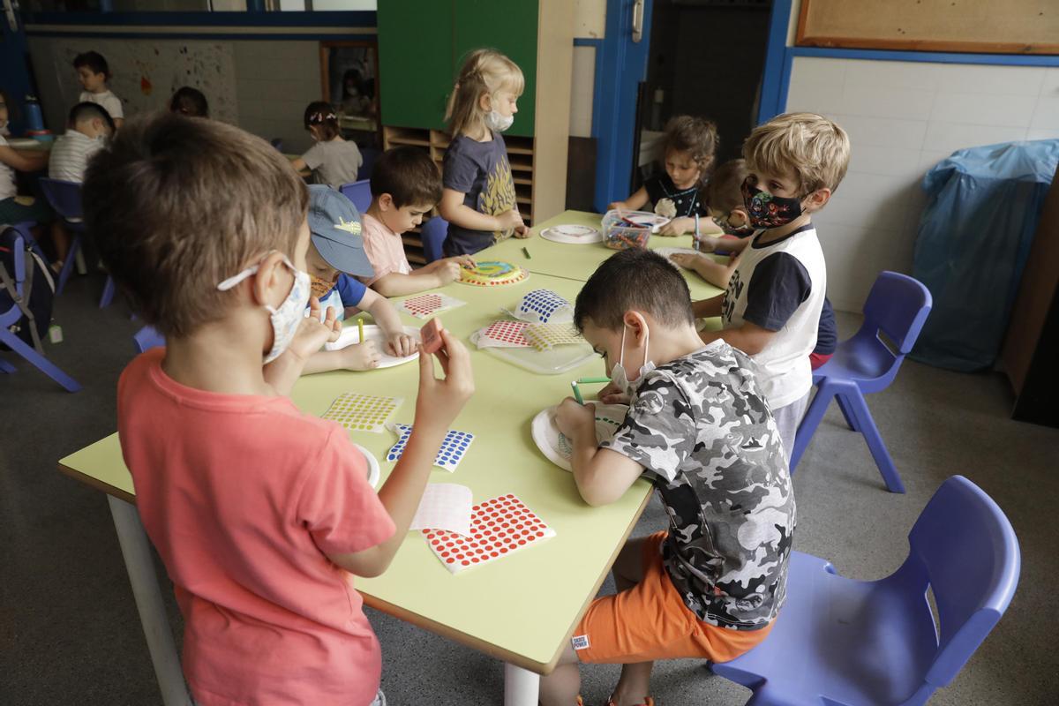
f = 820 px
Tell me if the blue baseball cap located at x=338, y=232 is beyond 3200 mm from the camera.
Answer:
no
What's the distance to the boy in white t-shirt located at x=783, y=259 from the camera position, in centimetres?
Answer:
roughly 161.0 cm
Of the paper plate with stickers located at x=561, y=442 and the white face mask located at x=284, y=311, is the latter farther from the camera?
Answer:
no
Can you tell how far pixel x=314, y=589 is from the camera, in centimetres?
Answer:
roughly 96.1 cm
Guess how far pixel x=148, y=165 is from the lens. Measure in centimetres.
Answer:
roughly 79.5 cm
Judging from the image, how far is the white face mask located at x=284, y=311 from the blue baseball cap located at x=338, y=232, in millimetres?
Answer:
roughly 724 mm
